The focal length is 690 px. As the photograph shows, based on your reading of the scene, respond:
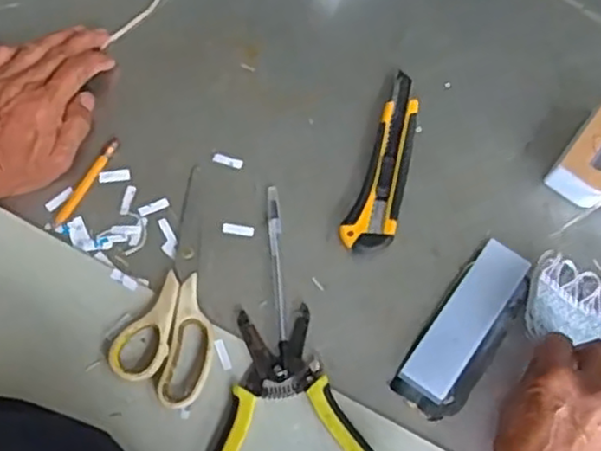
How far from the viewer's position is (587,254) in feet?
1.835

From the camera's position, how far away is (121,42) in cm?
61.8

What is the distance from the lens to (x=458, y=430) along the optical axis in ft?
1.742

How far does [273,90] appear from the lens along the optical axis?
23.81 inches

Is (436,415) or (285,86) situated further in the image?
(285,86)

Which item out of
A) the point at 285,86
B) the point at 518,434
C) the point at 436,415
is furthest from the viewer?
the point at 285,86

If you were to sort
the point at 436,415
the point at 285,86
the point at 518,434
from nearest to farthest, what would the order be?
the point at 518,434
the point at 436,415
the point at 285,86

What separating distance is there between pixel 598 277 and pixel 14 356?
46.8 cm

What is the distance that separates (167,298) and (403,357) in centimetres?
19.2

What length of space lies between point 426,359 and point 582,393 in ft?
0.492

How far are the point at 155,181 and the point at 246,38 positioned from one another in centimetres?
15.4

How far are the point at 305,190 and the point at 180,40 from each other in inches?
7.08

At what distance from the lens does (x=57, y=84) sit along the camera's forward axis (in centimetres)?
55.7

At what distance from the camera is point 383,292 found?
557 mm

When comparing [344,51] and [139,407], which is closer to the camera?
[139,407]

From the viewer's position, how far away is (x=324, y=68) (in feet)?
1.982

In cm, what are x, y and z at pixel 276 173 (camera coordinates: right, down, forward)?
(-2.0, -4.3, 58.0)

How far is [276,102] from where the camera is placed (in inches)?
23.66

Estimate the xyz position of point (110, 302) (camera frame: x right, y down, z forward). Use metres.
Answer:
(-0.151, 0.061, 0.557)

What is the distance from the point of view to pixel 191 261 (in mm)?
562

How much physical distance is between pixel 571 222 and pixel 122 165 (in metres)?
0.372

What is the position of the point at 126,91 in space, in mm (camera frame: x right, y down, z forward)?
(-149, -116, 608)

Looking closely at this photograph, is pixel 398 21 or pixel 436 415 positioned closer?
pixel 436 415
